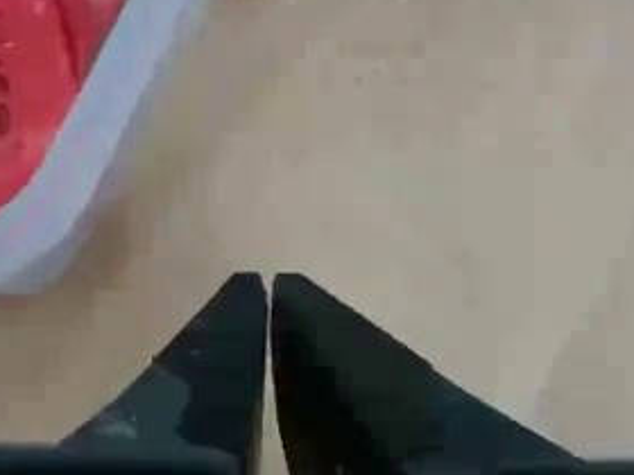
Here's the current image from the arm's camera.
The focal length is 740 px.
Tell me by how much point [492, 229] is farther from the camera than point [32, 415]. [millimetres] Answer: Looks like 32 millimeters.
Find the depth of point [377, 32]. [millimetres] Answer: Estimated at 208 millimeters.
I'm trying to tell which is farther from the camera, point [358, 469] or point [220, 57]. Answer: Point [220, 57].
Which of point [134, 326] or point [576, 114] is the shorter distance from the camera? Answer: Point [134, 326] is nearer the lens.
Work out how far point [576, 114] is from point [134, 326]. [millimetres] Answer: They're about 126 millimeters apart.
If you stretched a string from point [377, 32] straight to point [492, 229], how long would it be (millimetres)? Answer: Straight line: 63 millimeters.
